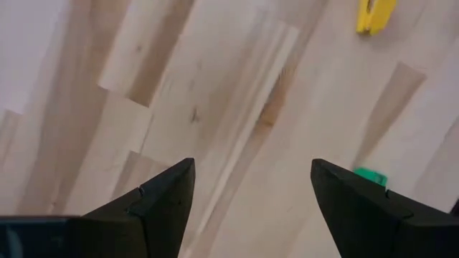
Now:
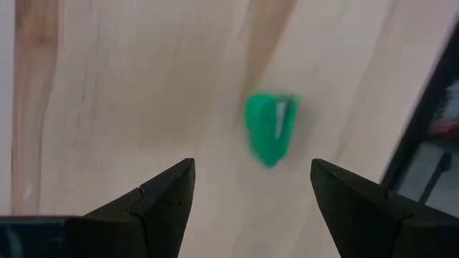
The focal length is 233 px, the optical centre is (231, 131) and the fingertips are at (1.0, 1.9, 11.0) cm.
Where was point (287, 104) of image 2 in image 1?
[381, 179]
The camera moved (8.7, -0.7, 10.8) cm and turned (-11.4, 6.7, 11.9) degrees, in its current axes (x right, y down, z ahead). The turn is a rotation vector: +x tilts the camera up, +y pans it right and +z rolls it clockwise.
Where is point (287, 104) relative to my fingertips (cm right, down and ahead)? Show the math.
In image 1: (381, 179)
Lens distortion: small
Corrected for the turn = (381, 179) rotated by (11.4, -6.7, -11.9) degrees = (346, 104)
Disparity in x = 346 - 287 = 59 px
Pixels from centre = 346 - 231 = 115 px
Depth = (focal length × move right - pixels from centre × move ahead) / disparity = (233 × 8.7 - 115 × 10.8) / 59 = (2027.1 - 1242) / 59 = 785.1 / 59 = 13.3 cm
Right of the camera = (x - centre x) × depth / focal length = (287 - 231) × 13.3 / 233 = 3.2 cm
Down from the camera = (y - centre y) × depth / focal length = (104 - 131) × 13.3 / 233 = -1.5 cm
Offset = (right, down, depth) - fingertips = (3.2, -1.5, 13.3) - (1.0, 1.9, 11.0) = (2.2, -3.4, 2.3) cm
Would the fingertips close on that exact spot? no
